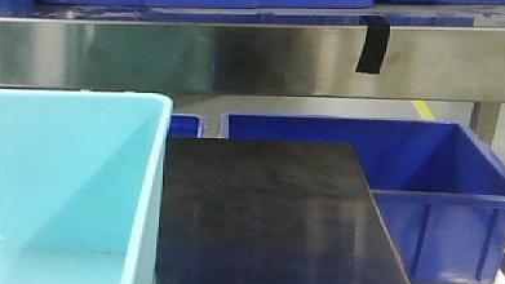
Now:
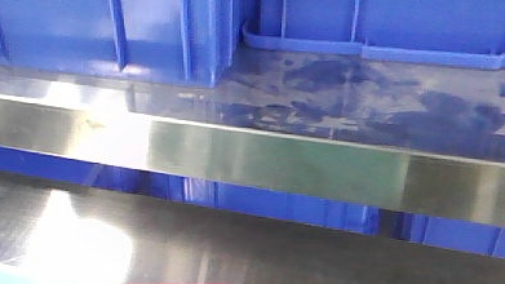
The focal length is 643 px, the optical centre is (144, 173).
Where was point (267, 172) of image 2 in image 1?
[58, 66]
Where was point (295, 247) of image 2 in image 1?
hidden
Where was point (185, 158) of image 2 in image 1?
out of view
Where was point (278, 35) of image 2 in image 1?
out of view
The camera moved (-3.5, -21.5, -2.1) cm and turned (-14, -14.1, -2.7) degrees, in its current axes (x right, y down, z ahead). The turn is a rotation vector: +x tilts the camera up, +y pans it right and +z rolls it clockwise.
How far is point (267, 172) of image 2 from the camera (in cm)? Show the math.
In image 1: (58, 66)
Lens distortion: small
Without the rotation = (58, 66) rotated by (14, 14.1, 2.7) degrees = (227, -107)
Disparity in y = -107 - 172 = -279 px
Pixels from centre = -107 - 173 = -280 px
Depth = (focal length × move down - pixels from centre × move ahead) / disparity = (643 × (-21.5) - (-280) × (-2.1)) / (-279) = (-13824.5 - 588) / (-279) = -14412.5 / (-279) = 51.7 cm
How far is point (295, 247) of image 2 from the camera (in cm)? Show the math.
In image 1: hidden, so can't triangulate
Depth by eye ≈ 53.7 cm
